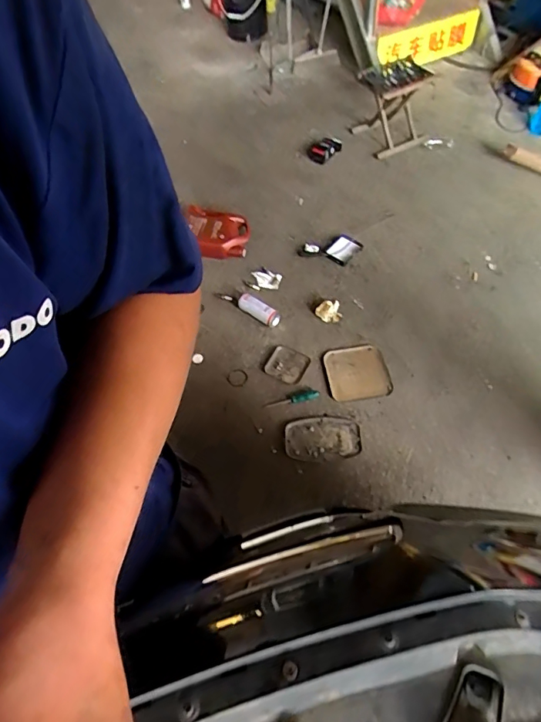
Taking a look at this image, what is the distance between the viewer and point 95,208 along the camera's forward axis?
239 mm

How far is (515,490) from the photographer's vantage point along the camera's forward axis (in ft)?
4.75

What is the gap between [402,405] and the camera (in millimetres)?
1570

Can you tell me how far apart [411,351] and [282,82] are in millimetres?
1732

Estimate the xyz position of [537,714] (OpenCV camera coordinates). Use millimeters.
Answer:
(236, 313, 415)

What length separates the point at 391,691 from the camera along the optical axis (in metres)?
0.43

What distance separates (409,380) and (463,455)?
0.30 meters

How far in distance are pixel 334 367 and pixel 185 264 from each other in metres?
1.36

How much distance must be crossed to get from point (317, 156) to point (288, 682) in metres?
2.11

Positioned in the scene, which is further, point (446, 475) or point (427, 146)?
point (427, 146)

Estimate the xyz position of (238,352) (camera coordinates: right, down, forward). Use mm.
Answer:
(-118, -33, 1733)

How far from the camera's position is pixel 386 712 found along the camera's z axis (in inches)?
16.84

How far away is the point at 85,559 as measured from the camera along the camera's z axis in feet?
0.79

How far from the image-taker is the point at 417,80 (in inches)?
71.32

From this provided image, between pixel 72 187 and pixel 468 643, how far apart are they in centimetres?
48.8

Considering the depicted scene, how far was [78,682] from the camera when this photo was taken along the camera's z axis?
0.20m

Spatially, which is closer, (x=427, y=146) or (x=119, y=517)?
(x=119, y=517)

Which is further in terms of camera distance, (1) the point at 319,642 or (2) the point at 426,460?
(2) the point at 426,460

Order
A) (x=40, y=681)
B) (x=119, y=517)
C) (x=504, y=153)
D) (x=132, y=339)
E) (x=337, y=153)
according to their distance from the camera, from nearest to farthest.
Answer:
1. (x=40, y=681)
2. (x=119, y=517)
3. (x=132, y=339)
4. (x=504, y=153)
5. (x=337, y=153)

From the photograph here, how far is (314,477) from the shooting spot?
1.49m

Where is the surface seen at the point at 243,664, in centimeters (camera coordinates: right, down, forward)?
(-2.4, 26.9, 41.6)

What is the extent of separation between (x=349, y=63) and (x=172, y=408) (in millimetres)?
2677

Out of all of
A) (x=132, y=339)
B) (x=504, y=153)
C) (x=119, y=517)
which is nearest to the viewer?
(x=119, y=517)
